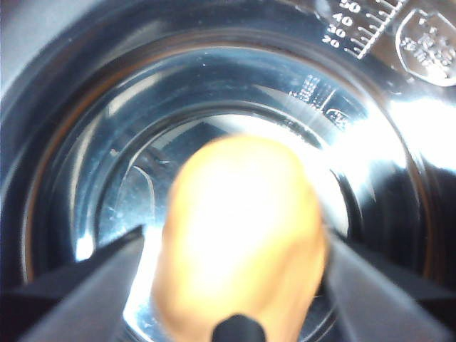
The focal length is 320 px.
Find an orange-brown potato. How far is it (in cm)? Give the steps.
Location: (242, 228)
Opposite edges: (232, 316), (260, 138)
Apparent size = √((260 - 232)² + (316 - 138)²) = 180 px
Real size ≈ 5.7 cm
Depth = focal length · real size / apparent size = 320 · 5.7 / 180 = 10.1 cm
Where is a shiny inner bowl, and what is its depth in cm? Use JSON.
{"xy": [70, 113], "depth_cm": 14.1}
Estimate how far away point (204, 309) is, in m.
0.090
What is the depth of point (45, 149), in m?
0.142
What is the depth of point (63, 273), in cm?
8.8
